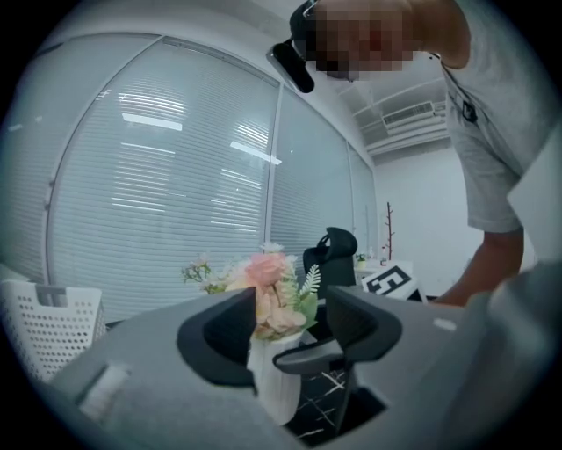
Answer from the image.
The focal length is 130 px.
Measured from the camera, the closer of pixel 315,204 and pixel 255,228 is pixel 255,228.
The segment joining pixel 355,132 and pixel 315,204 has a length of 220.0 centimetres.
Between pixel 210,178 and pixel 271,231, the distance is 43.6 centimetres.
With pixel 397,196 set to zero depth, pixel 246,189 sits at -137.9 centimetres.
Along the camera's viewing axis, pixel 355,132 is 207.9 centimetres out.
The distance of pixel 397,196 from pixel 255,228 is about 274.1 centimetres.
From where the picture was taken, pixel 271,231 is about 77.1 centimetres away.
